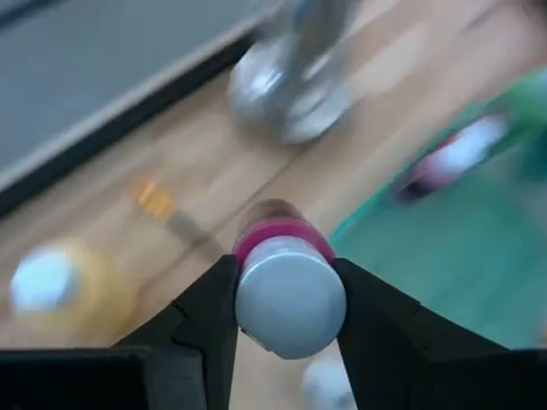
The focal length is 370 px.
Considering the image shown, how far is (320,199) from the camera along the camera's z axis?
1.318 ft

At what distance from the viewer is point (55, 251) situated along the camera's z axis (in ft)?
0.69

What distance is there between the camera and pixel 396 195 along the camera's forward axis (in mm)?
417

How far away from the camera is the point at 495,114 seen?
0.35 meters

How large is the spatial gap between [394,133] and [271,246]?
38.9 centimetres

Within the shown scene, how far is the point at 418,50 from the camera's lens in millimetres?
494

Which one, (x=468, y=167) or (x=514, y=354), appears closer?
(x=514, y=354)

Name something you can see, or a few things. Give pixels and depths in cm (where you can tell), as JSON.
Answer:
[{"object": "yellow bottle", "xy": [54, 289], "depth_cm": 18.7}, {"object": "magenta paint bottle", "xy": [277, 242]}]

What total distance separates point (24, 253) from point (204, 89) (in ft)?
0.82

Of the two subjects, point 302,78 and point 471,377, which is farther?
point 302,78

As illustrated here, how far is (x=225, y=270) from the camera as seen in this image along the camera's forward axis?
0.10 metres

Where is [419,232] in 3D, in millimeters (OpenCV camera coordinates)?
(159, 31, 412)

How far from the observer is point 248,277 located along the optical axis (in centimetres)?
8.9

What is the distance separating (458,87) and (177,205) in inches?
15.18

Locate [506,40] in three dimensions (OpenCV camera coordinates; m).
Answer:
(0.321, -0.228, 0.528)

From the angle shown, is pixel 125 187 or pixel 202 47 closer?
pixel 125 187

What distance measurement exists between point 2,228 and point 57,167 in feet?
0.25

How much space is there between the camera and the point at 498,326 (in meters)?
0.40
